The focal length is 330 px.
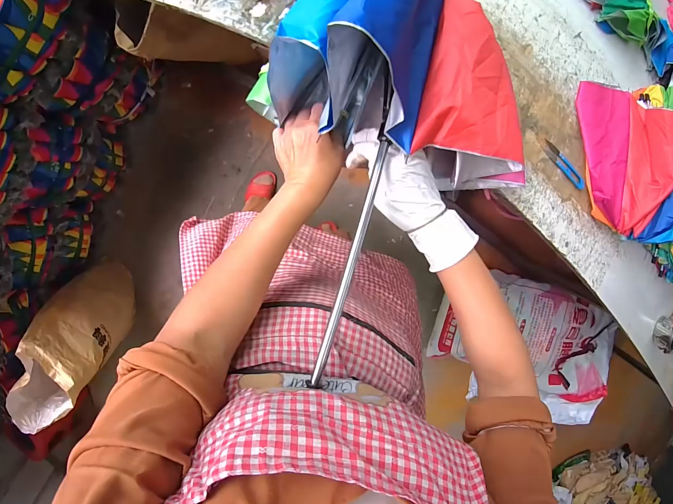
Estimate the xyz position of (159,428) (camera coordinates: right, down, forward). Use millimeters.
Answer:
(-114, 113, 170)

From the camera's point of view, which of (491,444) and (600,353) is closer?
(491,444)

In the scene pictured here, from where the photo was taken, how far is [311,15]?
0.784 ft

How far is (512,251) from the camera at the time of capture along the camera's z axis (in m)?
1.211

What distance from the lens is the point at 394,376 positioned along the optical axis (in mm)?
342

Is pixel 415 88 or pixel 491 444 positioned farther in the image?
pixel 415 88

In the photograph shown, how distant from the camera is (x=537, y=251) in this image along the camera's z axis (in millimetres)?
1179

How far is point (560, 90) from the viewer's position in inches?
17.68

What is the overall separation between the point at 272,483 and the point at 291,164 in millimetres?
319

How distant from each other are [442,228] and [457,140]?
98 millimetres

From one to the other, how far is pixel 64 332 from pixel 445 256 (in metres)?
1.010

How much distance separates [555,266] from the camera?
1.112 metres

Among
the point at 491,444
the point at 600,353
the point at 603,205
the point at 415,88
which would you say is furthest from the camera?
the point at 600,353

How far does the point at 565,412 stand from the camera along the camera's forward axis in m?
0.958

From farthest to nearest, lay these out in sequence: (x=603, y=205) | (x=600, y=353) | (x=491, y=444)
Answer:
(x=600, y=353) > (x=603, y=205) > (x=491, y=444)

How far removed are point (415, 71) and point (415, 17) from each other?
0.206 feet

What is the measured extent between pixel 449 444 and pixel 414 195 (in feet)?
0.778

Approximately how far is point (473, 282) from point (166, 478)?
32.4cm

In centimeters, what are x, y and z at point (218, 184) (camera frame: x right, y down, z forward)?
(-43.7, -25.6, 116.8)

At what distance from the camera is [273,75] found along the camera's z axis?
0.318 metres

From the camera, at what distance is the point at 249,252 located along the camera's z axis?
31.0cm

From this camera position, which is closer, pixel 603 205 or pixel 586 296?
pixel 603 205

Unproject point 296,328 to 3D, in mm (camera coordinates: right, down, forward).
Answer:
(-42, 79, 336)
